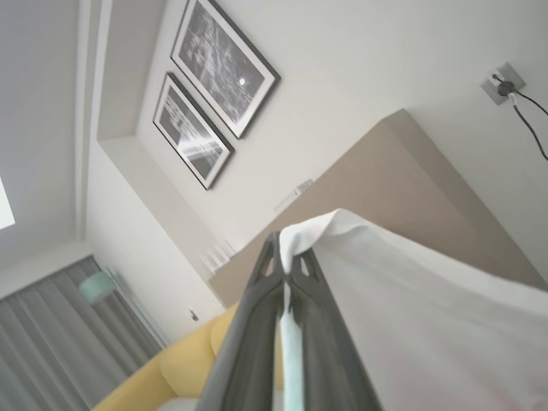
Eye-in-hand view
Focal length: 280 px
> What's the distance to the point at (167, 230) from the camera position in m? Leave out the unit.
1.92
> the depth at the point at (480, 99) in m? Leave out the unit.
0.86
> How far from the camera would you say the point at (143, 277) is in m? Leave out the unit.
2.57
